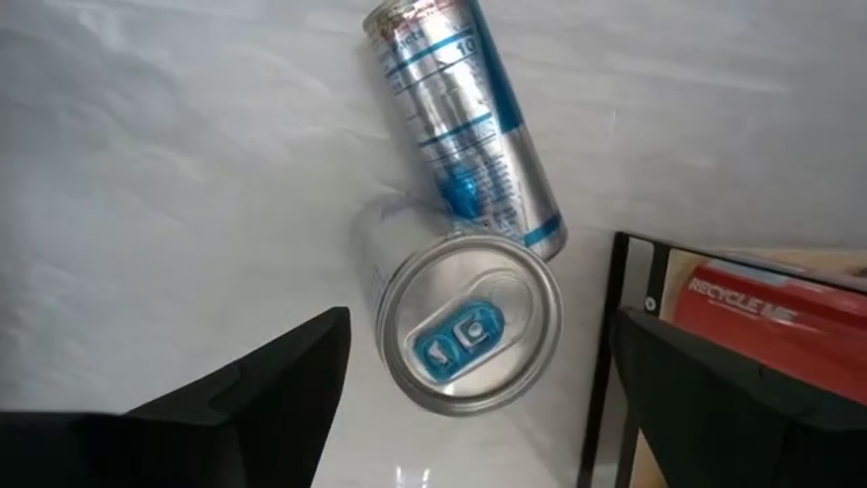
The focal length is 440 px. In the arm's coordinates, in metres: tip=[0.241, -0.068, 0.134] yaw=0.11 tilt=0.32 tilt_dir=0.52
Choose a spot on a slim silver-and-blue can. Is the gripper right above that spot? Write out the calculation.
Slim silver-and-blue can: pixel (466, 323)
Going straight down, the gripper lands at: (459, 306)
Error right in the picture ≈ 0.002 m
Error up in the picture ≈ -0.005 m
Picture right, in the arm's axes = (cos(yaw), sin(yaw)) = (cos(0.11), sin(0.11)) = (0.994, 0.110)
Picture up, in the arm's axes = (-sin(yaw), cos(yaw)) = (-0.110, 0.994)
Move = error right × picture right + error up × picture up = 0.002 × (0.994, 0.110) + (-0.005) × (-0.110, 0.994) = (0.003, -0.005) m
Target = tip + move = (0.241, -0.068) + (0.003, -0.005) = (0.244, -0.073) m
Length of the move = √(0.003² + (-0.005)²) = 0.006 m
Lined up (within 0.02 m)? 0.006 < 0.02, so yes
